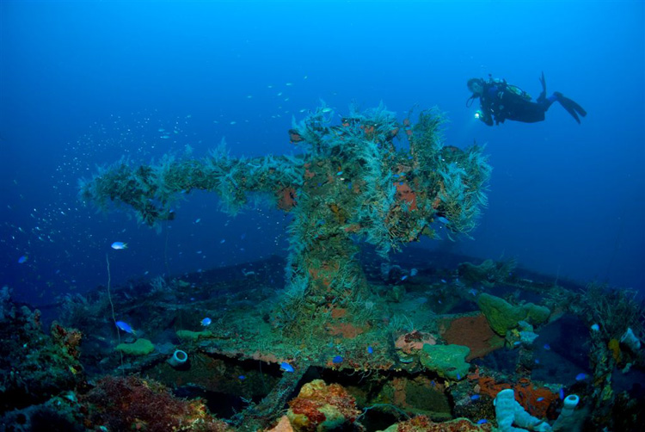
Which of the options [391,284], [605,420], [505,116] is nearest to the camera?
[605,420]

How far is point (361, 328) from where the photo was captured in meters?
5.83

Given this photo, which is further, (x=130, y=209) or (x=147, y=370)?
(x=130, y=209)

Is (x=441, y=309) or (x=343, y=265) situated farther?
(x=441, y=309)

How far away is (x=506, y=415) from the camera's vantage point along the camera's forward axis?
3.20 m

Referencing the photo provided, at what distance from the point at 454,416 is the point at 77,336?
4247 mm

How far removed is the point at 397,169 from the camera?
5609 millimetres

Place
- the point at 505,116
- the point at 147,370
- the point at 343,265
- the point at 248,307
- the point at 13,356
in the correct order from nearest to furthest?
the point at 13,356
the point at 147,370
the point at 343,265
the point at 248,307
the point at 505,116

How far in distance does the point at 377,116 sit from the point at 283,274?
32.1 feet

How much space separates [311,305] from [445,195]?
3005 mm

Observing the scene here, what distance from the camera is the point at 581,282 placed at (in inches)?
599

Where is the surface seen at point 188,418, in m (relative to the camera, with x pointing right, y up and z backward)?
(-1.18, -1.78, -2.90)

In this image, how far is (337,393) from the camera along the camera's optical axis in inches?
127

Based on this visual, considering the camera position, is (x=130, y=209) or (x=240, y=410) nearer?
(x=240, y=410)

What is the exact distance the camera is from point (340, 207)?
5984 mm

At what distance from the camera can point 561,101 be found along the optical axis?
14047 millimetres

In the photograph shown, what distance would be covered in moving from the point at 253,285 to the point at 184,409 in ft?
26.6

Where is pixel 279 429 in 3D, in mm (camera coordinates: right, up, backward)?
(-365, -1831, -2820)

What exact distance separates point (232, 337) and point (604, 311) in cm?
686

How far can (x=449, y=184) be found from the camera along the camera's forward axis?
5.46 meters

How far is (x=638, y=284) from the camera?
54.8m

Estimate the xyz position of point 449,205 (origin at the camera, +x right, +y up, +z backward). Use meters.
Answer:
(2.15, 0.18, -5.58)

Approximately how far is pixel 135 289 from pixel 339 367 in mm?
9271
